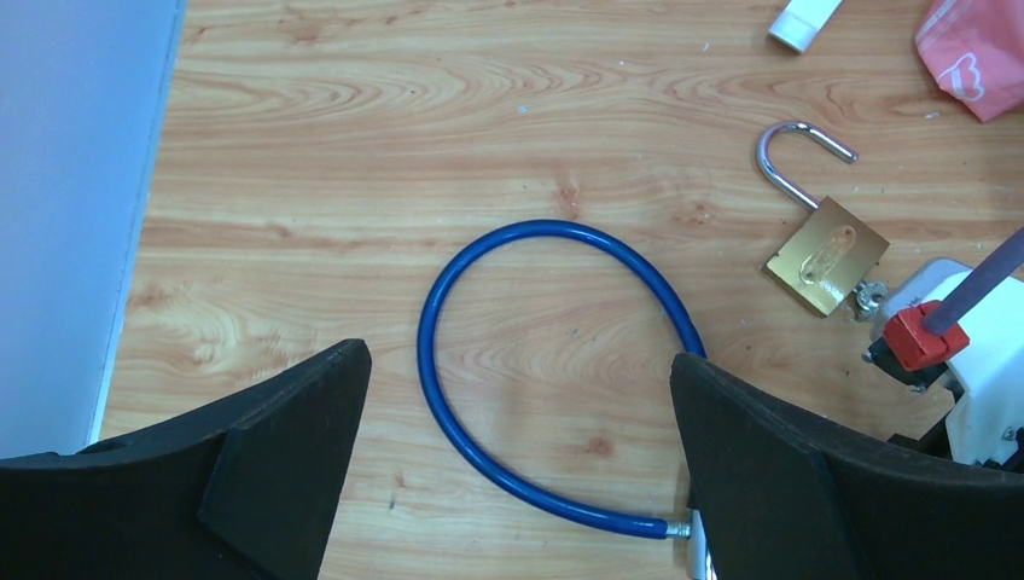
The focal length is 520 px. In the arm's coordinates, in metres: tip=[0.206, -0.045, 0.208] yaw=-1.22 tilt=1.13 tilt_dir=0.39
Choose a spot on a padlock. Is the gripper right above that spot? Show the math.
Padlock: pixel (819, 266)
Spot straight below the gripper: (543, 400)
Gap right in the image ~ 0.176 m
Gap up in the image ~ 0.086 m
Image right, in the arm's axes = (cos(yaw), sin(yaw)) = (cos(-1.22), sin(-1.22)) = (0.344, -0.939)
Image up, in the arm's axes = (-sin(yaw), cos(yaw)) = (0.939, 0.344)
Move = gap right * image right + gap up * image up = 0.176 * (0.344, -0.939) + 0.086 * (0.939, 0.344) = (0.141, -0.136) m
Target = tip + move = (0.206, -0.045) + (0.141, -0.136) = (0.347, -0.181) m
Distance to move = sqrt(0.141**2 + (-0.136)**2) = 0.196 m
Lined up (within 0.02 m)? 0.196 >= 0.02, so no
